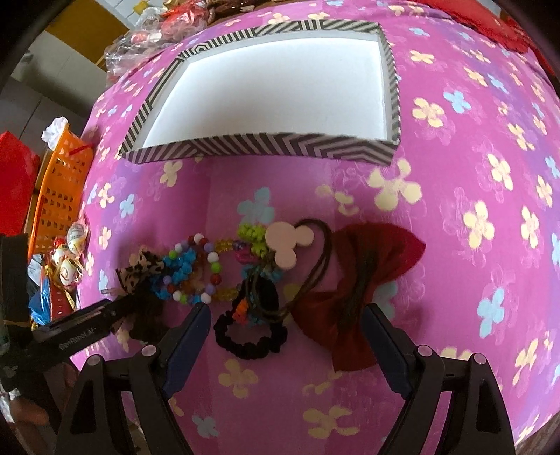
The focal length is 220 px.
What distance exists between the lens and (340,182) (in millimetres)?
164

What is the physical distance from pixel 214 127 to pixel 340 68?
16.3cm

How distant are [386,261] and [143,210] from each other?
268 millimetres

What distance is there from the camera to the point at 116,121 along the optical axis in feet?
1.040

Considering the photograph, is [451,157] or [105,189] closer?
[451,157]

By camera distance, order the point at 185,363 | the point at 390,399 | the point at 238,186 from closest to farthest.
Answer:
1. the point at 185,363
2. the point at 390,399
3. the point at 238,186

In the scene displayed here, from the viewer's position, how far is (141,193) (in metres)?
0.236

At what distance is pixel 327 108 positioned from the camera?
0.174m

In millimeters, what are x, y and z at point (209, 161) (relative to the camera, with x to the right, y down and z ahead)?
(-76, -91, 205)

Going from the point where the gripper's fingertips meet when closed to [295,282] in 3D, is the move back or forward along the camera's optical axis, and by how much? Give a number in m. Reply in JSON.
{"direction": "forward", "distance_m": 0.034}

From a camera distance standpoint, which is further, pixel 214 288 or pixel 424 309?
pixel 214 288

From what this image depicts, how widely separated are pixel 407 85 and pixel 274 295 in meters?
0.254

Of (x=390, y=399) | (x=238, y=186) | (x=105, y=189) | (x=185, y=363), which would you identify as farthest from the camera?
(x=105, y=189)

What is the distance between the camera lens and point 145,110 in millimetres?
226

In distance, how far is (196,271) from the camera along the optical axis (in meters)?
0.187

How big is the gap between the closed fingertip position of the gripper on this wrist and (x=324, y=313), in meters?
0.030

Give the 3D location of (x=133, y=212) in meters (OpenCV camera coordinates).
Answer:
(-0.198, -0.048, 0.235)

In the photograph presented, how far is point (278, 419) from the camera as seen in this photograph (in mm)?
149

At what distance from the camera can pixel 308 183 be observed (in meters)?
0.171

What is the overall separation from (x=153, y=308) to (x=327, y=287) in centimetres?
17.4

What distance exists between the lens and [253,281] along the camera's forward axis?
14.5 centimetres

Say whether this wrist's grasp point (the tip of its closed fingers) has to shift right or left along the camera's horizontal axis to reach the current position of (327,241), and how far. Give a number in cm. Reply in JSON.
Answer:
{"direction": "right", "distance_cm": 3.3}

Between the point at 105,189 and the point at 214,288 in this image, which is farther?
the point at 105,189

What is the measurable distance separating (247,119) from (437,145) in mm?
190

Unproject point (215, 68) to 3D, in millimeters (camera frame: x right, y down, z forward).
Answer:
(-103, -275, 234)

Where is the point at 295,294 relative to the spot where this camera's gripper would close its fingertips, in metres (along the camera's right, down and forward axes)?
(0.009, -0.001, 0.032)

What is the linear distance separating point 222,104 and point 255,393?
0.310 meters
